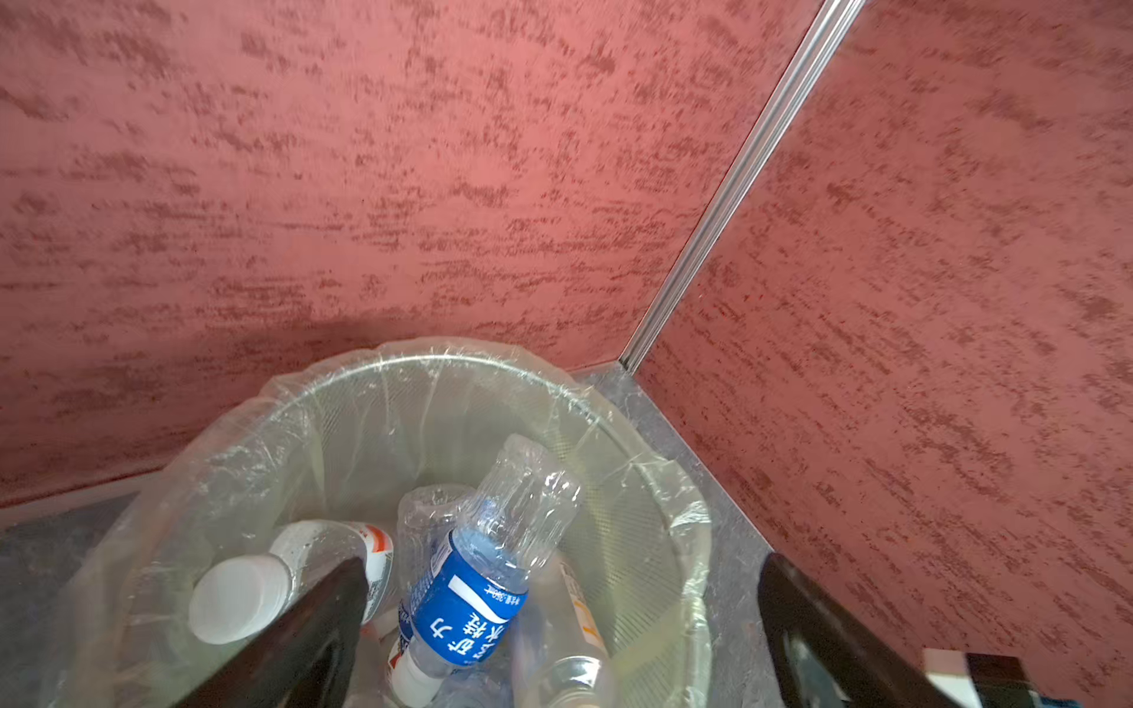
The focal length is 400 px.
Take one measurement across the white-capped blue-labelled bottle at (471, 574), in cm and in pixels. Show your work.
Physical size ≈ 6.0 cm
Opposite edges: (436, 554), (522, 604)
Apparent size = √((522 − 436)² + (604 − 554)²) = 99 px
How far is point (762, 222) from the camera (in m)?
0.66
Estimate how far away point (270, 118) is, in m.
0.28
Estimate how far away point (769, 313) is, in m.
0.67
